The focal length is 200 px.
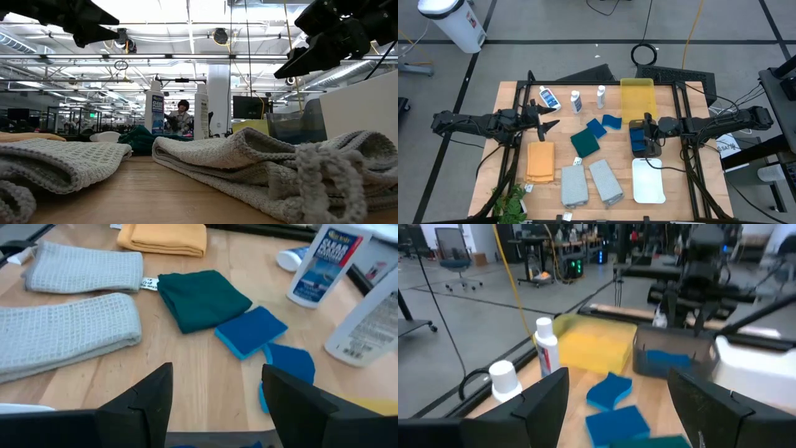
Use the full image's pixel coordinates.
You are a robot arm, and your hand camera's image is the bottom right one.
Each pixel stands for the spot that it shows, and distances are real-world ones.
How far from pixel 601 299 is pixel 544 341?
3444 millimetres

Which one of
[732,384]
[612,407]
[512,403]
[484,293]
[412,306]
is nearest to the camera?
[512,403]

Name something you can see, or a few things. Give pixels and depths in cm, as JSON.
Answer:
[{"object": "dark grey tray", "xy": [646, 342], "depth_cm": 58.5}]

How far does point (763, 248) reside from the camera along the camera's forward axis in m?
4.03

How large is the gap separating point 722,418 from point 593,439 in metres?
0.31

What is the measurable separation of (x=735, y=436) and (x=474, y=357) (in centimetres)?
240.6

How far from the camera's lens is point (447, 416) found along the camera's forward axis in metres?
0.36

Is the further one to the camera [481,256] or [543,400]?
[481,256]

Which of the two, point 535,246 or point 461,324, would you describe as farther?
point 535,246

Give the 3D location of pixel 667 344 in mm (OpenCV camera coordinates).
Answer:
(193, 18, 565)

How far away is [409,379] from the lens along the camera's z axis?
1748 millimetres

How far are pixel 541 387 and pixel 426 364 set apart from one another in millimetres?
2519

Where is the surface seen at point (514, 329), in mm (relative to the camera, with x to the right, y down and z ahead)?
(-1120, -113, 2655)

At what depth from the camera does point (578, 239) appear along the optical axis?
515.0cm

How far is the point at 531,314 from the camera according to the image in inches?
122.84

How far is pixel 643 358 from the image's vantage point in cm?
47.4

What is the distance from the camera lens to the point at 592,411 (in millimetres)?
405

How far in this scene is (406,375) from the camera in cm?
178.9
